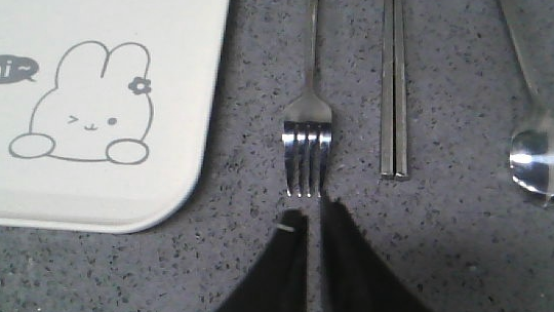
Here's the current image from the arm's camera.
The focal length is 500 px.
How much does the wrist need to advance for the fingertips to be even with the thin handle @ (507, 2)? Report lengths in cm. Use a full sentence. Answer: The gripper's remaining advance to be level with the thin handle @ (507, 2) is 20.4 centimeters.
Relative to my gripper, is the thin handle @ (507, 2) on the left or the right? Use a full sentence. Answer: For alignment with the thin handle @ (507, 2), the direction of travel is right.
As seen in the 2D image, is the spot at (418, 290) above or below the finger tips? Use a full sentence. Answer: The spot at (418, 290) appears below the finger tips in the 2D image.
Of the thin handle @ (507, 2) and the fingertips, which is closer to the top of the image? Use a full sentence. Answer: The thin handle @ (507, 2) is closer to the top edge than the fingertips.
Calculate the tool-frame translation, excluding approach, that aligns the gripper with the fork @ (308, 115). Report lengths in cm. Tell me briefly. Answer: Move 0.3 centimeters left and 2.1 centimeters down.
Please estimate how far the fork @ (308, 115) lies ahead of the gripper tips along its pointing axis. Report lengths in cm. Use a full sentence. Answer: The fork @ (308, 115) lies ahead of the gripper tips, along the gripper axis, by 13.7 centimeters.
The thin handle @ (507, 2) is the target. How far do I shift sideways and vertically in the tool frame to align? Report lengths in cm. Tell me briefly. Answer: Shift 11.3 centimeters right and 2.4 centimeters up.
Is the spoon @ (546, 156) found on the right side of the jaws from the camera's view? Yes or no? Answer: yes
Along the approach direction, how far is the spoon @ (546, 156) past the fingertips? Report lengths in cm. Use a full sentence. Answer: The fingertips would draw level with the spoon @ (546, 156) after a forward move of 13.2 centimeters.
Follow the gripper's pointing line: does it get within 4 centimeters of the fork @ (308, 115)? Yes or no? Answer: yes
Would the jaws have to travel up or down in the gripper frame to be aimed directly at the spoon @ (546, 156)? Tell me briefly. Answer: Move the gripper down.
